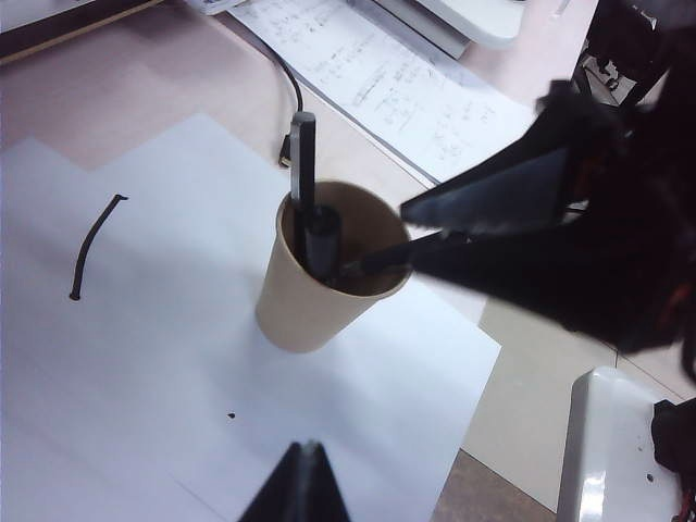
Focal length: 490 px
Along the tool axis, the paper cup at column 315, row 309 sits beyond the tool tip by 141 mm.
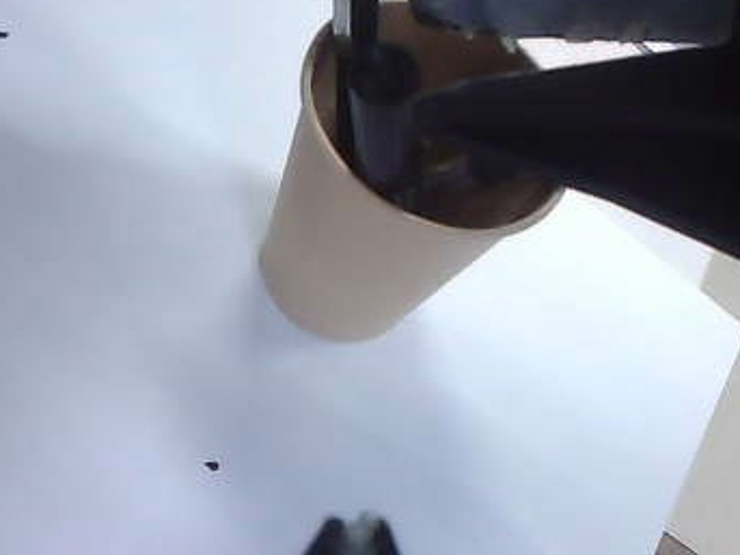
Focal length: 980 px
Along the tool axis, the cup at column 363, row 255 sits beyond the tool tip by 143 mm.
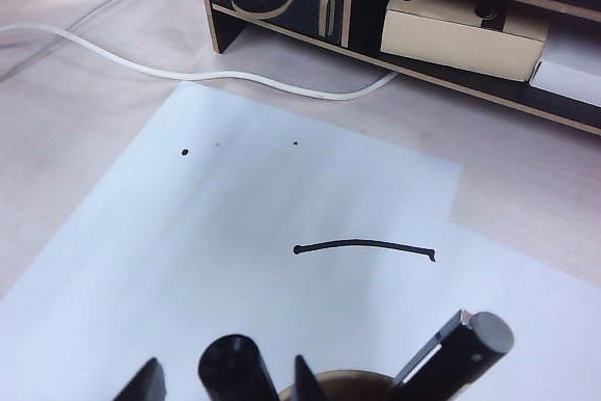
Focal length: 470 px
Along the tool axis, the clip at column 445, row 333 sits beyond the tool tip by 20 mm.
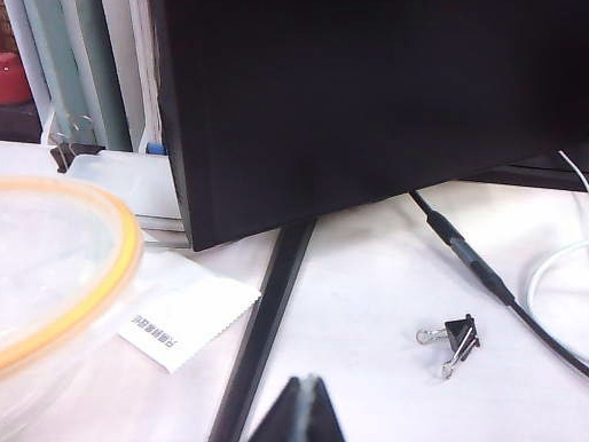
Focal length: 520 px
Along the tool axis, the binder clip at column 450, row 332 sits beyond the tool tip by 156 mm.
